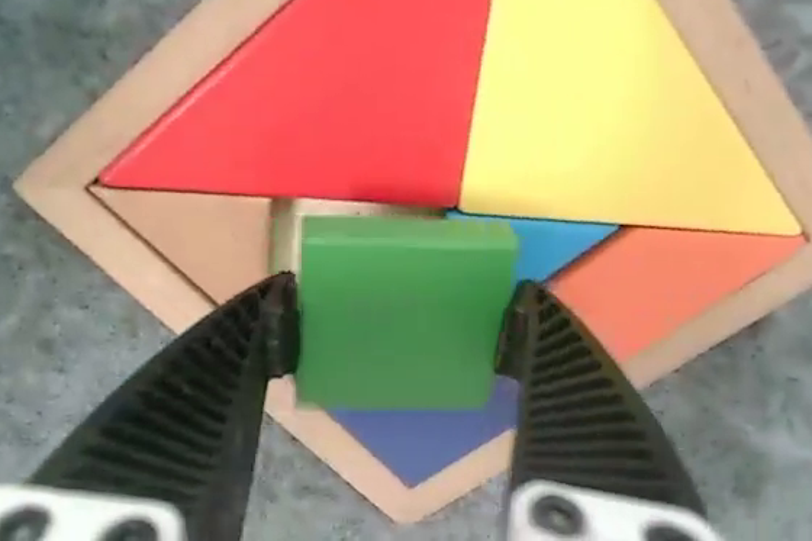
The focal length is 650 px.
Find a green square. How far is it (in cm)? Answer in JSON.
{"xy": [398, 309], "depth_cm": 11.7}
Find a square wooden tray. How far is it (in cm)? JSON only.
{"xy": [174, 50], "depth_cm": 11.5}
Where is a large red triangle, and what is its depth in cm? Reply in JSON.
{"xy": [332, 61], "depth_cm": 11.4}
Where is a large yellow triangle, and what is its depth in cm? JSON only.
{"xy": [595, 90], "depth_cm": 11.7}
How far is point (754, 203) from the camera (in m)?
0.13
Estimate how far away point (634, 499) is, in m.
0.08
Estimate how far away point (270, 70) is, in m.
0.12
